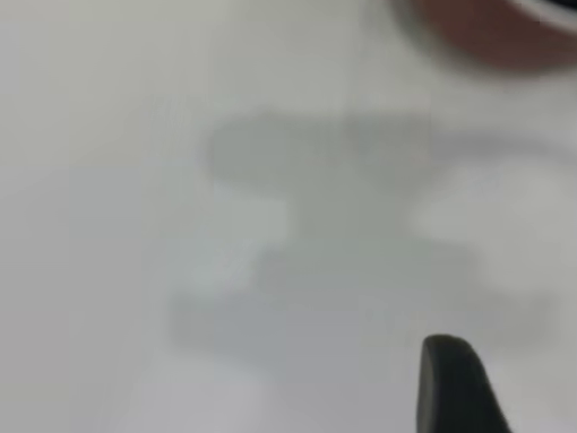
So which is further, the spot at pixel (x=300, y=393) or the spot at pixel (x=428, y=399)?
The spot at pixel (x=300, y=393).

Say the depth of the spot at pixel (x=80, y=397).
Approximately 302mm.

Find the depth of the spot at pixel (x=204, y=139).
Approximately 285mm.

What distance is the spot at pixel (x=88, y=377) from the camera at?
Approximately 301mm.

